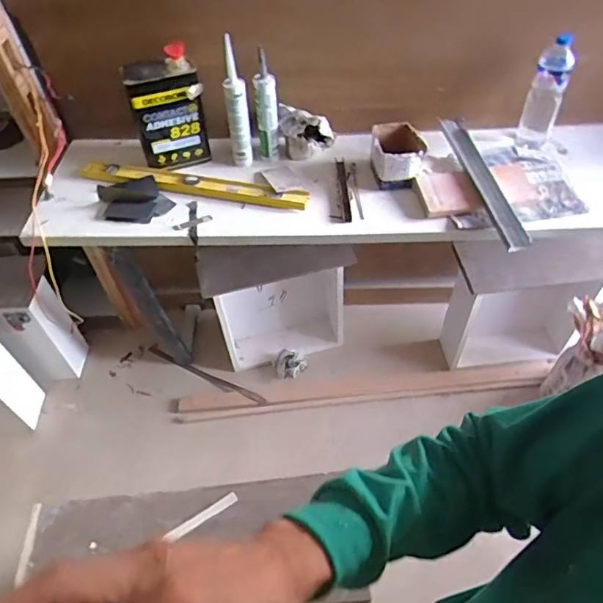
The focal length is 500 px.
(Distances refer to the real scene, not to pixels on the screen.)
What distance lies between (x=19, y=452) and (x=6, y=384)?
0.24 meters

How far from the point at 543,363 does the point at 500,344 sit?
0.16 m

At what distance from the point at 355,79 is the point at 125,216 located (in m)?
0.74

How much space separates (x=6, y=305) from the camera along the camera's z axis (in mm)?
1554

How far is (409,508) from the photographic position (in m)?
0.36

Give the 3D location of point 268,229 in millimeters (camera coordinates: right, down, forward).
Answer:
(-78, -173, 1205)

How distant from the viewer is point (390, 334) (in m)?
2.11

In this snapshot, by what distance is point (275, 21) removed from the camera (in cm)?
126.8

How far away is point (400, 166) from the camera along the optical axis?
126.5cm

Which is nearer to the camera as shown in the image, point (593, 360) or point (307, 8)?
point (307, 8)

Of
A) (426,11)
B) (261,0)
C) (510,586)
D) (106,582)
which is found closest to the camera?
(106,582)

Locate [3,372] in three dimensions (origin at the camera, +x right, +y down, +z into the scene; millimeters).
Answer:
(-992, 236, 1673)

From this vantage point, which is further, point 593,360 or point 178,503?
point 593,360

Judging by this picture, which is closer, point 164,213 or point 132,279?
point 164,213

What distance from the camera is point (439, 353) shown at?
1.98 meters

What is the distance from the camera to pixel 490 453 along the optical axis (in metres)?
0.39

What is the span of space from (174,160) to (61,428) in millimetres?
1085

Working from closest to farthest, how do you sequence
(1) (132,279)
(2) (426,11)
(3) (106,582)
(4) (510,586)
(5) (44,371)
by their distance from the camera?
1. (3) (106,582)
2. (4) (510,586)
3. (2) (426,11)
4. (1) (132,279)
5. (5) (44,371)

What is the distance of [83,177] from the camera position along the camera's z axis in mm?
1318

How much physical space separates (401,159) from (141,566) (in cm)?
115.9

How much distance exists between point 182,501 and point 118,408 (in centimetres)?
86.1

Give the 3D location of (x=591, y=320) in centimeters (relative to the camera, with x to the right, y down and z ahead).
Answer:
(85.5, 5.5, 148.1)

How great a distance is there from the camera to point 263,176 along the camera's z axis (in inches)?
53.04
